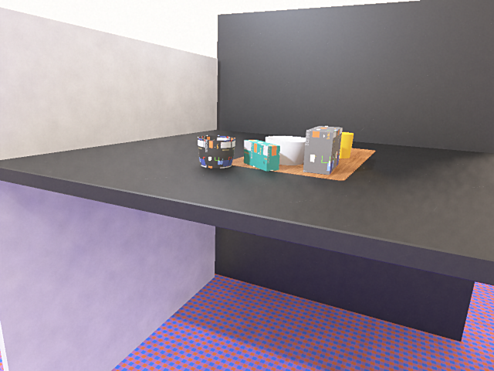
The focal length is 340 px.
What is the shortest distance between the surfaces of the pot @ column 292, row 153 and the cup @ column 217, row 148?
8.4 cm

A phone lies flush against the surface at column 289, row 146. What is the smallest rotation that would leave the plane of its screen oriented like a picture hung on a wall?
9°

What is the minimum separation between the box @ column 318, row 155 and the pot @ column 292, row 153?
0.8 cm

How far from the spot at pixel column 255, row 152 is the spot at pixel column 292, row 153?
8.9 cm

